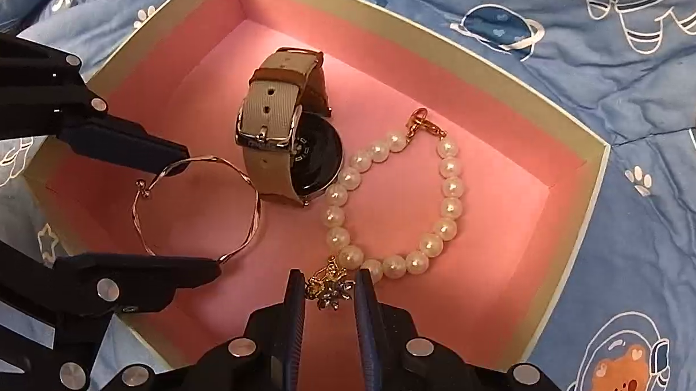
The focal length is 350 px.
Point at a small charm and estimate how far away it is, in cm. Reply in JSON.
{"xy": [329, 285], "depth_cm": 13.0}
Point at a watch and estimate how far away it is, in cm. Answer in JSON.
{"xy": [288, 140], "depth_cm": 10.6}
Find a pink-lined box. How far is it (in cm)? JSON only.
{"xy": [533, 166], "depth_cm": 14.5}
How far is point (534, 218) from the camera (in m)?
0.145
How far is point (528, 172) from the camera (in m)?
0.151
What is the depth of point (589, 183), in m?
0.104
